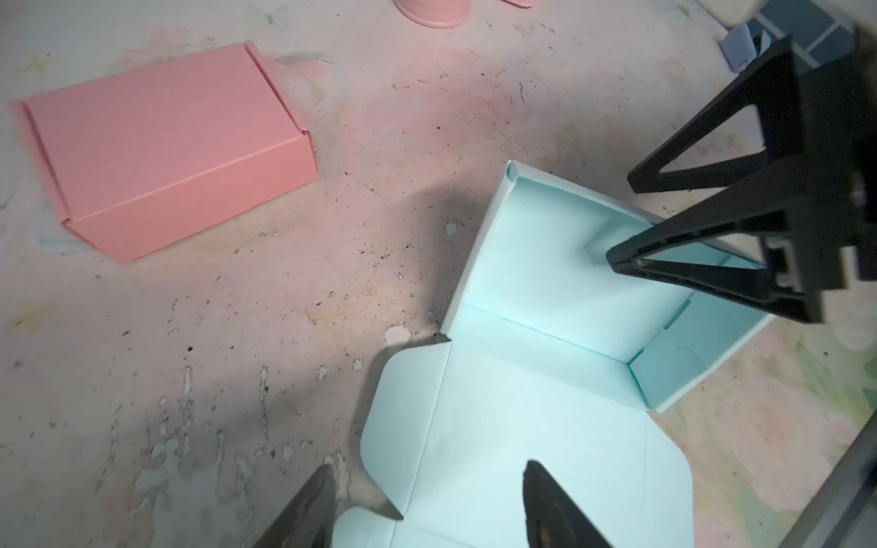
Q1. Which lateral direction should the pink box near (x=162, y=147) be displaced in so that it is horizontally centred in the frame, the camera remaining stationary?
A1. right

Q2. From the light blue paper box near (x=577, y=347), is the gripper toward the left or right edge of the image?
A2. left

Q3. The direction from the pink box near (x=162, y=147) to the light blue paper box near (x=577, y=347) in the image: down or up?
A3. down

Q4. Moving the gripper 6 cm ahead, are its fingertips carried past the light blue paper box near (x=577, y=347)? True or false?
A4. false

